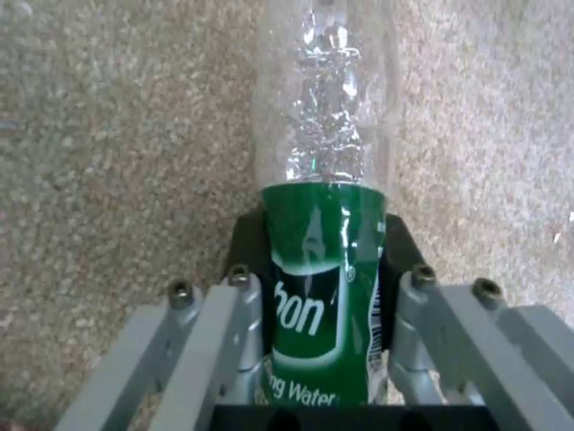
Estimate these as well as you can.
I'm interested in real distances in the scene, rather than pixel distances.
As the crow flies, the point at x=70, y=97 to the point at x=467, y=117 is 20.9 centimetres.
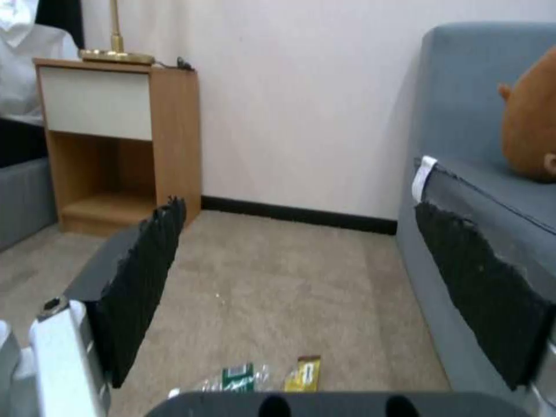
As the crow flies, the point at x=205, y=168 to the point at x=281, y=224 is 37.5 centimetres.
